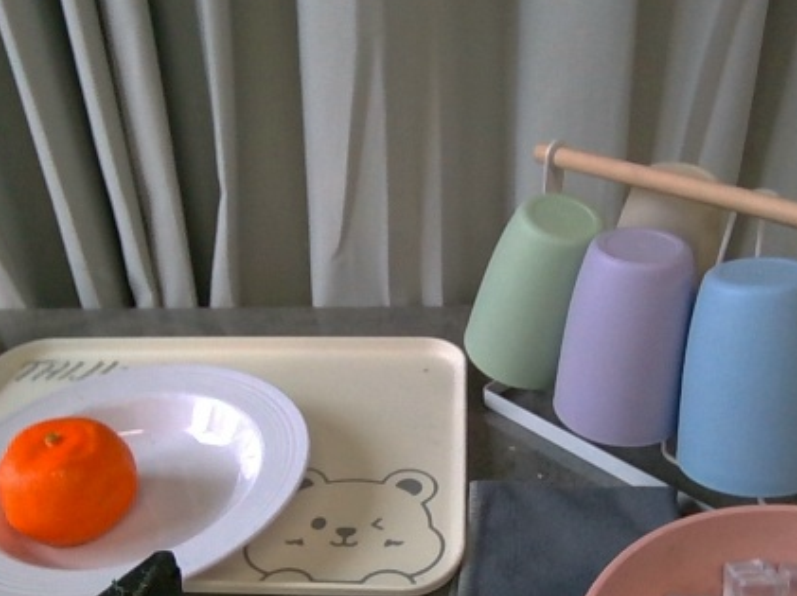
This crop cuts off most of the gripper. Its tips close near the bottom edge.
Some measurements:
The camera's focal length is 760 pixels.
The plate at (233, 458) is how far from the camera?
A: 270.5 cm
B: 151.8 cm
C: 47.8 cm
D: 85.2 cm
C
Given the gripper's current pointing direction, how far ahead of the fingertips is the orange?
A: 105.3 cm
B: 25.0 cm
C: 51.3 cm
B
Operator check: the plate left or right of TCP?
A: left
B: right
A
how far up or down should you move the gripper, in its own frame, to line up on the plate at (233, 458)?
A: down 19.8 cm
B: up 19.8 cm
A
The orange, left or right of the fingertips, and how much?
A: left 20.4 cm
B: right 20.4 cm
A
